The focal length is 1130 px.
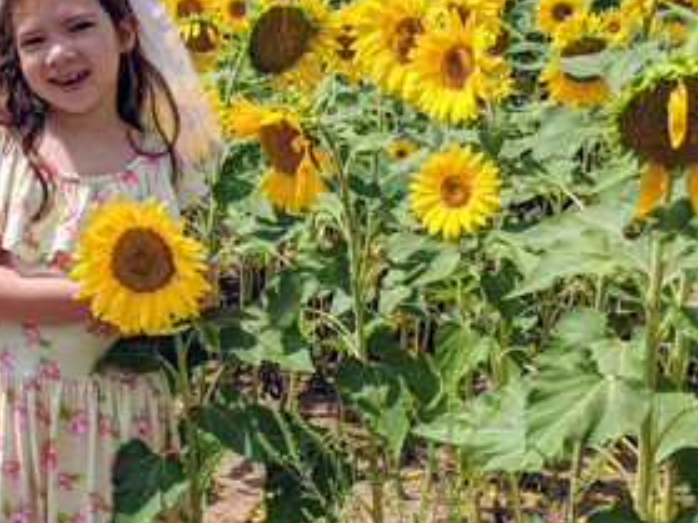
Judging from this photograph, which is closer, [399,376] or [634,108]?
[634,108]

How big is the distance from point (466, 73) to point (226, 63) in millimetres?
1112

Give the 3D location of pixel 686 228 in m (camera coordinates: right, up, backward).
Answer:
(0.52, 0.05, -1.83)

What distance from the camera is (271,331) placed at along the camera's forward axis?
208 cm

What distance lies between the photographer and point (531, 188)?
2.90m

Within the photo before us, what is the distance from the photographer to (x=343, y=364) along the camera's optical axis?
232 centimetres

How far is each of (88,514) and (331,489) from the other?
52cm

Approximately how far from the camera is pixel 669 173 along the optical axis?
1690mm

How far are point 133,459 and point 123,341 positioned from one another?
0.22 m

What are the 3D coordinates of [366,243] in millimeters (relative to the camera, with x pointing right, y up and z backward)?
(36, 41, -2583)

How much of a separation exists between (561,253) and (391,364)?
2.00 feet

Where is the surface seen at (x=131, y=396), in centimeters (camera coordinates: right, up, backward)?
(-43, -27, -223)

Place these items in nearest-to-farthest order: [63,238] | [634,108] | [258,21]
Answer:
[634,108] → [63,238] → [258,21]

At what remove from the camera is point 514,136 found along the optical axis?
3608 millimetres

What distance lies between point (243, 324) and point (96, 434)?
38 centimetres

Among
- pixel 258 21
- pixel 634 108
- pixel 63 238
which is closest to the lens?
pixel 634 108

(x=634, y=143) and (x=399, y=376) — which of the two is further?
(x=399, y=376)

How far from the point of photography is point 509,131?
3104mm

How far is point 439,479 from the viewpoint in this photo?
328 cm

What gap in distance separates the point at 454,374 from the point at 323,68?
166 cm

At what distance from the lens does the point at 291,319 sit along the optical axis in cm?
220

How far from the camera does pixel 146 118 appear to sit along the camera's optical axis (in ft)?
7.81
